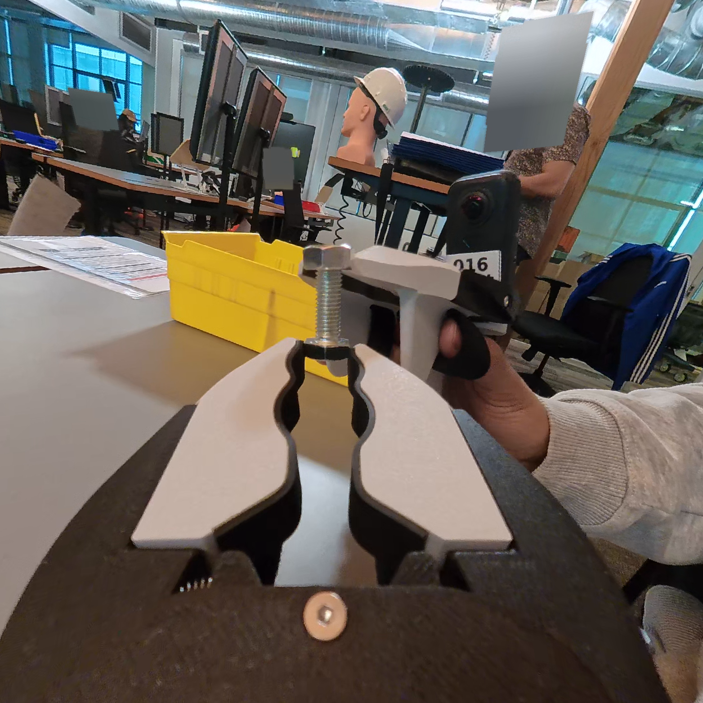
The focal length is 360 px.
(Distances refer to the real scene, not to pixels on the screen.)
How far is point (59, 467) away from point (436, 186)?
1.629 meters

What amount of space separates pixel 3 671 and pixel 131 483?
3.1cm

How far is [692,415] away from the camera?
0.833ft

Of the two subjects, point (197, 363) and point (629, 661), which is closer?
point (629, 661)

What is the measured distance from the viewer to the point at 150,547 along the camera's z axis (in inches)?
2.33

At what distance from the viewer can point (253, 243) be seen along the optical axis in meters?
0.570

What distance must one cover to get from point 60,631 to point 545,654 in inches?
2.62

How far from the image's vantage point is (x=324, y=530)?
216mm

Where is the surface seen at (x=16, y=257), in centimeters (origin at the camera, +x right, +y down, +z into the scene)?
(-47.9, -13.3, 49.7)

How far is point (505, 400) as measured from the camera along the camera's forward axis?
21.5 centimetres

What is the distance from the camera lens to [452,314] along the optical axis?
17.5 centimetres

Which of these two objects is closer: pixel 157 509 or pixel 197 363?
pixel 157 509

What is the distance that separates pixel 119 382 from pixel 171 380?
0.040 meters

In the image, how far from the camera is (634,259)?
219.6 centimetres

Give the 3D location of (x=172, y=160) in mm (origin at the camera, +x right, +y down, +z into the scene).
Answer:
(-1179, -1239, 2364)

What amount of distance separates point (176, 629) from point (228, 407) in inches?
2.04

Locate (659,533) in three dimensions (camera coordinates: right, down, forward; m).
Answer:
(0.199, 0.119, 0.242)

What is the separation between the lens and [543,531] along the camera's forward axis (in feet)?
0.214

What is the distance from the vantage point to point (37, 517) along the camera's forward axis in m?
0.171

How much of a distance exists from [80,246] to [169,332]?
385 mm
